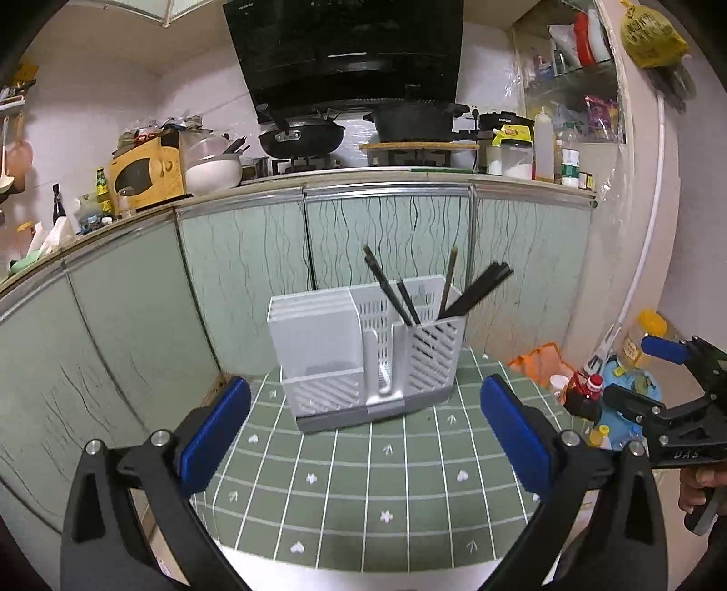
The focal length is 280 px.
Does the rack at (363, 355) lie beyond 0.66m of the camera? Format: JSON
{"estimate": false}
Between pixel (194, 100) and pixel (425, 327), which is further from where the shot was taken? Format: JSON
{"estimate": "pixel (194, 100)"}
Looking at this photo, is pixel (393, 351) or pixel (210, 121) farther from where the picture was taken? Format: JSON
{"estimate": "pixel (210, 121)"}
